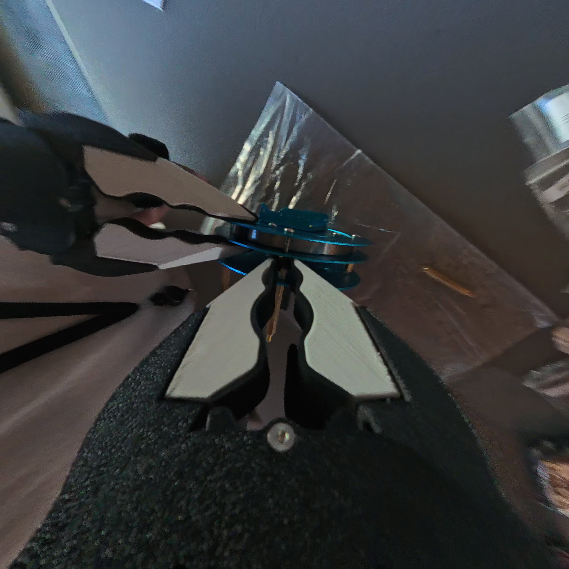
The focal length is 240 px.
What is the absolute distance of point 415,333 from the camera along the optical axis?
9.29 inches

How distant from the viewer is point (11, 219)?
0.147 metres

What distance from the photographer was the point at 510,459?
0.234m

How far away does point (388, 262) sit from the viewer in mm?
229

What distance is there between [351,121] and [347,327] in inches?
8.03

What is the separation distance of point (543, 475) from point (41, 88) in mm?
2276

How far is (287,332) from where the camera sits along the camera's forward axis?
29.0cm

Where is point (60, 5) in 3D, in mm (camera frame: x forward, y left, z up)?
(277, 261, 324)

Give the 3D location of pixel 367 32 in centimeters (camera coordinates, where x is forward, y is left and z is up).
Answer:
(18.9, -6.5, 20.0)

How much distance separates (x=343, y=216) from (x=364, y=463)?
21.5cm

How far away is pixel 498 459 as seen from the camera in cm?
23.8

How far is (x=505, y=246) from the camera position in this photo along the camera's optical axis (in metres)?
0.194

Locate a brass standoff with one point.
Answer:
(277, 308)

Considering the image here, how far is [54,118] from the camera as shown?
0.129m

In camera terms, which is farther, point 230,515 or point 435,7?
point 435,7

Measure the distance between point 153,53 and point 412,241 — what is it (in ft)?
1.089

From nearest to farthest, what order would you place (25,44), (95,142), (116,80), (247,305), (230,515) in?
1. (230,515)
2. (247,305)
3. (95,142)
4. (116,80)
5. (25,44)

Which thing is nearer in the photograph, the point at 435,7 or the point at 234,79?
the point at 435,7
